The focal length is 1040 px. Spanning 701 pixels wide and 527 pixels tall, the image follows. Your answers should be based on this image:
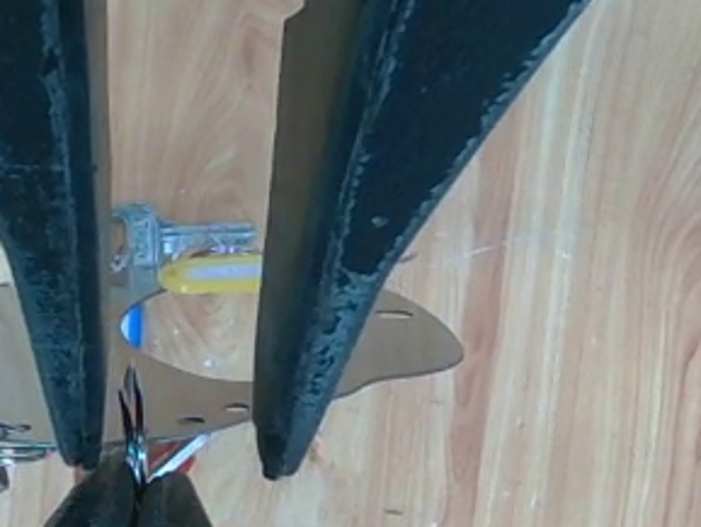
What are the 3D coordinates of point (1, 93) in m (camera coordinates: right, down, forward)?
(-0.028, -0.014, 0.081)

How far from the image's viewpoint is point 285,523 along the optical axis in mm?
377

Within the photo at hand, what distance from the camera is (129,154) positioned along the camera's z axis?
34.5 centimetres

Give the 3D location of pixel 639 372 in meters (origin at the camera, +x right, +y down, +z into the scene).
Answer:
(0.107, 0.042, 0.415)

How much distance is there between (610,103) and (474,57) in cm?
32.8

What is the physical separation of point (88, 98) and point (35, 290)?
24 mm

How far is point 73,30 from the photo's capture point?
78mm

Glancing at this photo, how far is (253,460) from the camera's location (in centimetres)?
37.0

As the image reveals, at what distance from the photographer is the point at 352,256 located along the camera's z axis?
3.92 inches

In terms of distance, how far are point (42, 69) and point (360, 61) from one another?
2.5cm

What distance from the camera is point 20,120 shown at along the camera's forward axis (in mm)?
83

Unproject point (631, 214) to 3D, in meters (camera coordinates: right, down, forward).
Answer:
(0.100, -0.017, 0.406)

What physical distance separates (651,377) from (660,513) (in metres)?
0.056

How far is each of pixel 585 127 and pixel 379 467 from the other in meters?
0.143

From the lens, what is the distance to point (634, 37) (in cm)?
39.8

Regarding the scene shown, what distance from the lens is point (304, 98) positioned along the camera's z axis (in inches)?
4.25

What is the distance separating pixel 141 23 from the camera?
342 millimetres
